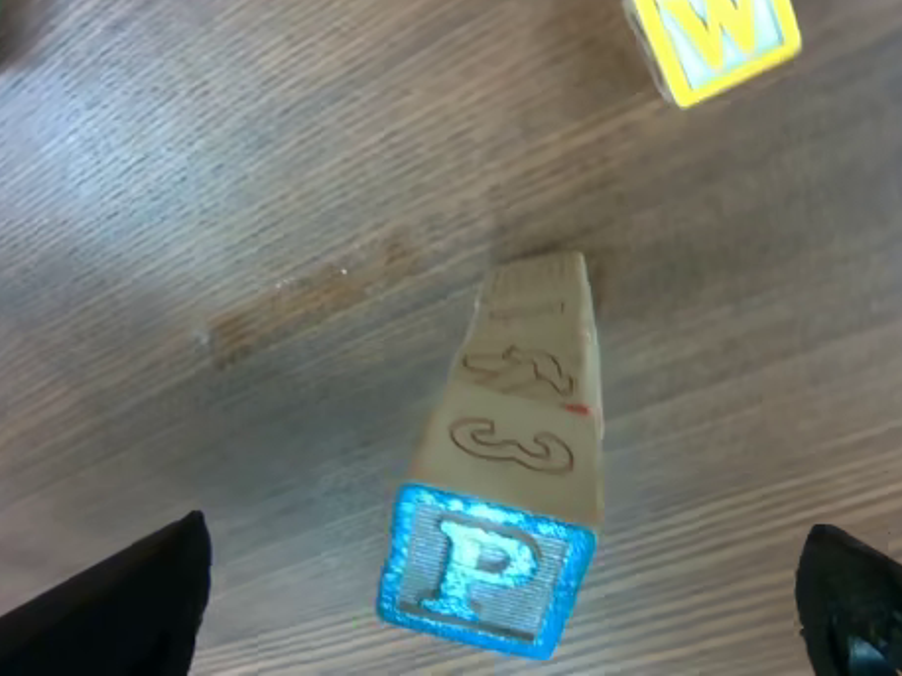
Query: Could you estimate how far the tower near [524, 389] is from the fingertips of the gripper?
Result: Approximately 3.7 cm.
